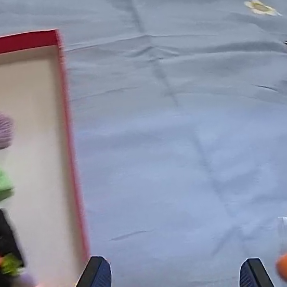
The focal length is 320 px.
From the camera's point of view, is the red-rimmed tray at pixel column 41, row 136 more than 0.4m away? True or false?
False
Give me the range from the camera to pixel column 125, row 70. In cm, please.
Roughly 29.2cm
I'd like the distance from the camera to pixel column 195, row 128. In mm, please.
Roughly 258mm
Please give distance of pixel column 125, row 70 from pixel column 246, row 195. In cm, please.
Roughly 15.5cm
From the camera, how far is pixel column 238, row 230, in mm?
Roughly 205mm
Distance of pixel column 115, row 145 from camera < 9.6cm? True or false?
False
